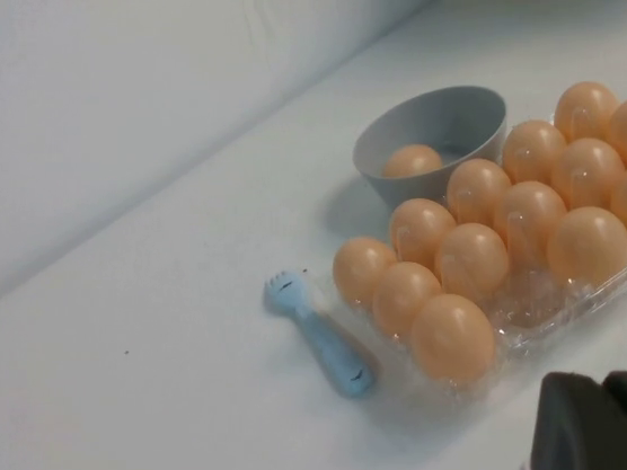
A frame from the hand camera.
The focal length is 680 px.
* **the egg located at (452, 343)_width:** 4.2 centimeters
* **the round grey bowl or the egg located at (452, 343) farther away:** the round grey bowl
